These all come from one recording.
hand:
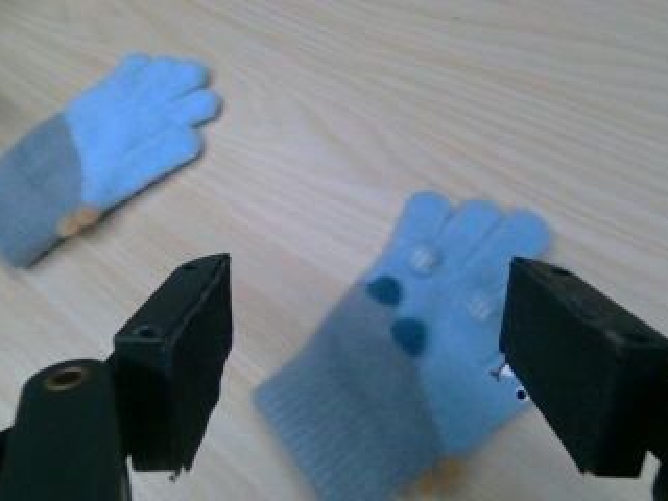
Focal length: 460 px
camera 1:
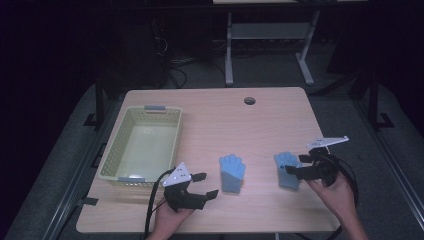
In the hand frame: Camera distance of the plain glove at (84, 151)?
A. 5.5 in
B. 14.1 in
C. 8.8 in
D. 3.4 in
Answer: C
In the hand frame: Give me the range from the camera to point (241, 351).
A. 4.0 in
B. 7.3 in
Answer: B
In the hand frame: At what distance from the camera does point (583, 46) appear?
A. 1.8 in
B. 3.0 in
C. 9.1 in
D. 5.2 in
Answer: C
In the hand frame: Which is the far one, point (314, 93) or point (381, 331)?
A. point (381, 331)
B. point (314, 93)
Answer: B
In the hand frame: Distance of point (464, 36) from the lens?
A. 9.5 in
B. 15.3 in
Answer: A
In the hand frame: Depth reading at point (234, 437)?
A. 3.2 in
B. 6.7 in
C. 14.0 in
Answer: B
